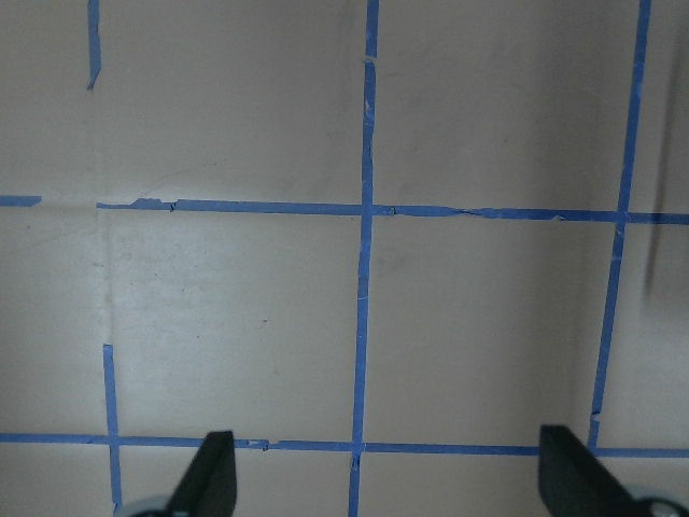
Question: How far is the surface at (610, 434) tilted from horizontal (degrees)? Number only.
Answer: 0

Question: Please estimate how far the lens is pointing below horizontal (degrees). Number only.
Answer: 80

